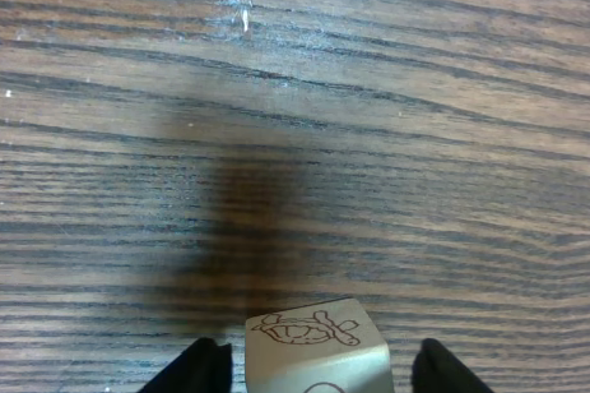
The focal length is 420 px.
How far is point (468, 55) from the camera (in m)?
0.108
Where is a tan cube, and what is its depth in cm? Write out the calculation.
Pixel: (320, 384)
Opposite edges: (246, 372), (391, 372)
Size in pixels = 391 - 246 = 145 px
Real size ~ 3.0 cm
Distance from the camera = focal length * real size / size in pixels = 420 * 3.0 / 145 = 8.7 cm
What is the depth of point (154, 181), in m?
0.102
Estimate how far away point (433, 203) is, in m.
0.114
